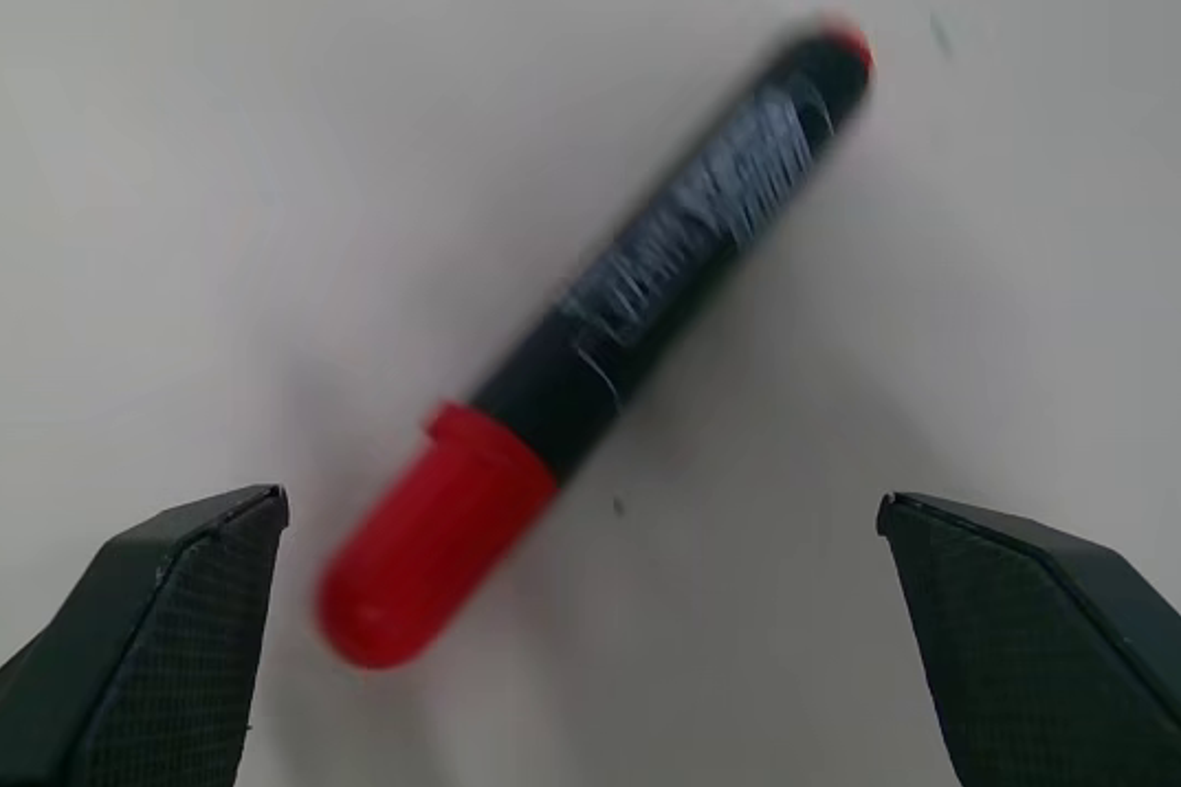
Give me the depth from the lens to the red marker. I'd say 4in.
